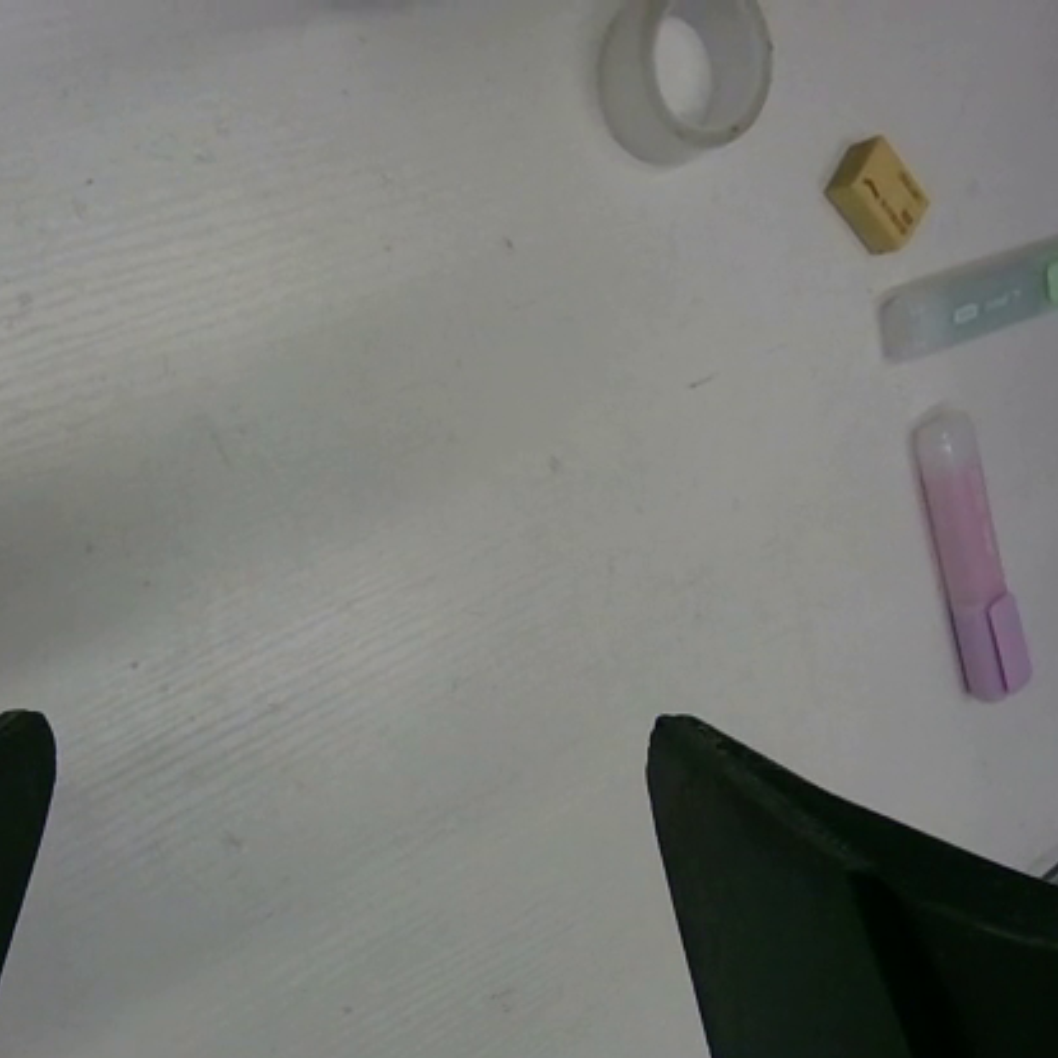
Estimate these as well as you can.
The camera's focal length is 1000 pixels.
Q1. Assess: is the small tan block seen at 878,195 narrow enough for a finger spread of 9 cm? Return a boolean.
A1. true

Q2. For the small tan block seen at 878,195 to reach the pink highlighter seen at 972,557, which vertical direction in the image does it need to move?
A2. down

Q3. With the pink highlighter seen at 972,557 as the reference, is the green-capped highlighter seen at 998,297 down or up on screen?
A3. up

